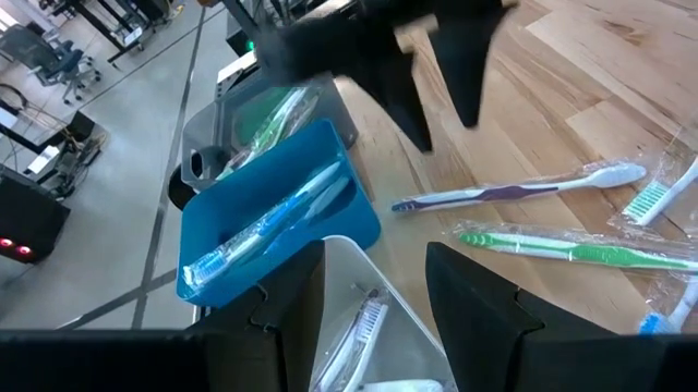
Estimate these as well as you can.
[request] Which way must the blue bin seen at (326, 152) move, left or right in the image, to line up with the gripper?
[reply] right
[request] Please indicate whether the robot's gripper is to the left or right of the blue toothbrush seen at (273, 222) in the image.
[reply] right
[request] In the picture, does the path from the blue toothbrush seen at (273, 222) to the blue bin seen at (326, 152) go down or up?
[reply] up
